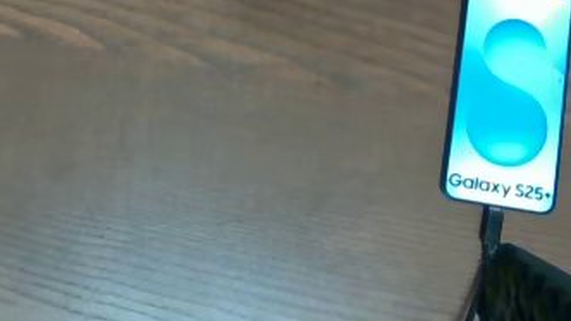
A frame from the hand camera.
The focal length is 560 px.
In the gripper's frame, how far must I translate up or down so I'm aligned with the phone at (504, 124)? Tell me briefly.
It's 11.9 cm down in the gripper's frame.
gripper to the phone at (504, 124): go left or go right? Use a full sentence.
To reach the phone at (504, 124), the hand has to go right.
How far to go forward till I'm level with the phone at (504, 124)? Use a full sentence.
Ignoring sideways offset, the phone at (504, 124) is ahead of the fingertips along the tool axis by 25.4 cm.
